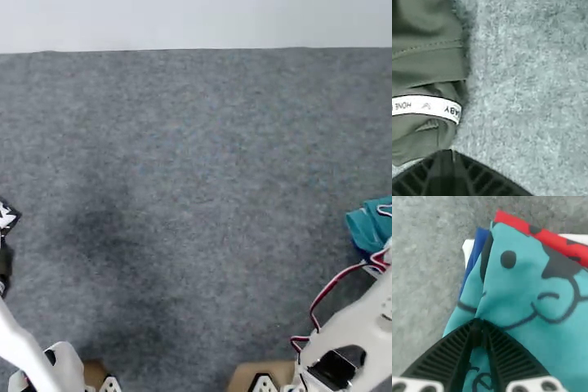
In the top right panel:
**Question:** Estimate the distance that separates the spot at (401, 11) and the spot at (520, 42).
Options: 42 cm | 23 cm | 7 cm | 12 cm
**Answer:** 7 cm

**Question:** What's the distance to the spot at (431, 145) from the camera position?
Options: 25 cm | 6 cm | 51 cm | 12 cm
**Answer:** 25 cm

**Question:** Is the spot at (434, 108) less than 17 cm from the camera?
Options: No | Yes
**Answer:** No

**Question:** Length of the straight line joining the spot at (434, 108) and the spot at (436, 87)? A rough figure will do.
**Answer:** 1 cm

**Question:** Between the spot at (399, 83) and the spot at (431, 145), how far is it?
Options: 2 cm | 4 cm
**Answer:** 4 cm

